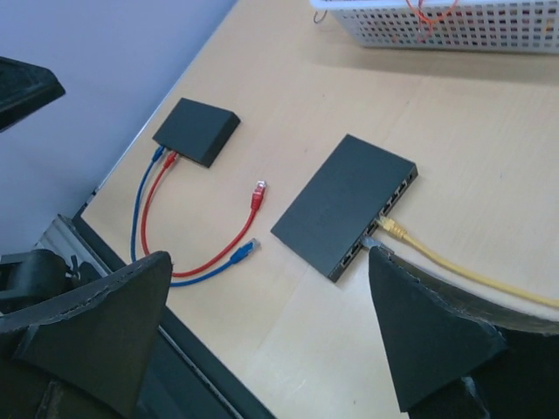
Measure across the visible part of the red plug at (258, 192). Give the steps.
Actual size ≈ 4.4 cm
Endpoints: (254, 211), (261, 181)
Apparent size = √((261 - 254)² + (211 - 181)²) = 31 px
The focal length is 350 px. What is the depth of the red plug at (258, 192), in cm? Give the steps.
Distance from the camera = focal length × actual size / apparent size = 350 × 4.4 / 31 = 49.7 cm
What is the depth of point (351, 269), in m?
0.384
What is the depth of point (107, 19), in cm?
65.6
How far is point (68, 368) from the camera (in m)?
0.078
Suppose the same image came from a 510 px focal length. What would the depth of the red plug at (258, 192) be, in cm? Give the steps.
Distance from the camera = focal length × actual size / apparent size = 510 × 4.4 / 31 = 72.4 cm
